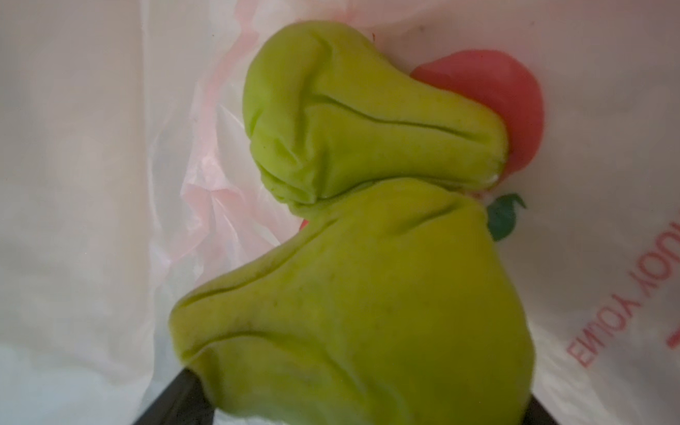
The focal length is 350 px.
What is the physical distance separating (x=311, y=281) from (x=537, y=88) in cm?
7.1

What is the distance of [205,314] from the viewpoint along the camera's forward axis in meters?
0.088

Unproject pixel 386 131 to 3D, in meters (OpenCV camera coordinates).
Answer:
(0.013, -0.020, 0.091)

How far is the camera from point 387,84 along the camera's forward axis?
9.2 cm

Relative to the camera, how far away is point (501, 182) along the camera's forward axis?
10.2 cm

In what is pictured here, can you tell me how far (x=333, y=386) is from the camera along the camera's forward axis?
0.074 m

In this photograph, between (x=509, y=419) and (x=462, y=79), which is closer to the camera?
(x=509, y=419)

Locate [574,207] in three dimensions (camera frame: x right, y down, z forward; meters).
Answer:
(0.059, -0.002, 0.088)

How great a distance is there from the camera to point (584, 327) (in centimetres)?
9.5

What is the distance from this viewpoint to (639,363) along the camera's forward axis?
8.7cm

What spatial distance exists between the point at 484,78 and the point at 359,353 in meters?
0.076

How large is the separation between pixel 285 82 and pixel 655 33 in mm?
82

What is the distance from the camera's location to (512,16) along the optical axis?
85 millimetres

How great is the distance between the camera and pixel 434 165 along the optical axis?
0.091 metres

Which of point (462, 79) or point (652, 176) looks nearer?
point (652, 176)

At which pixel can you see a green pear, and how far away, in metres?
(354, 327), 0.072 metres

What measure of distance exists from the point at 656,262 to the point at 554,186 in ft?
0.082
